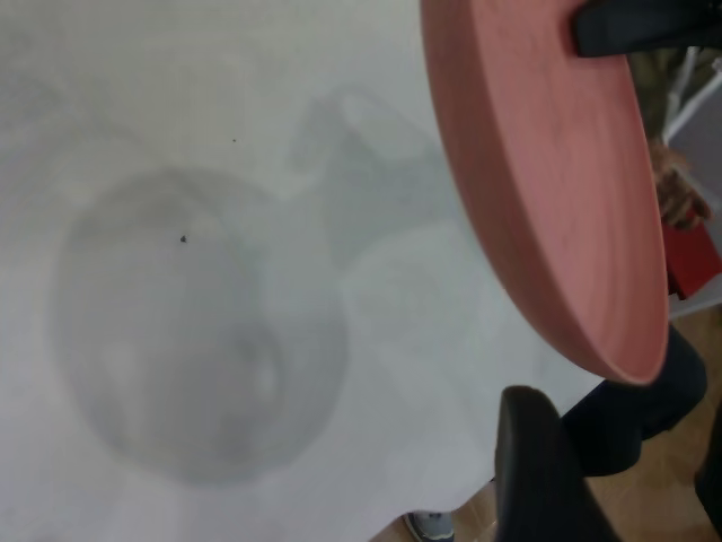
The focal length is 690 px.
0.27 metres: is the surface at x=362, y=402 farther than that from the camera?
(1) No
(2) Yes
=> 2
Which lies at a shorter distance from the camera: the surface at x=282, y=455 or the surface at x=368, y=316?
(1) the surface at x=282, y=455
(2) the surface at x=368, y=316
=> 1
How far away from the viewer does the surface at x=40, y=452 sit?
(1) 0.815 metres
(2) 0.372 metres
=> 2
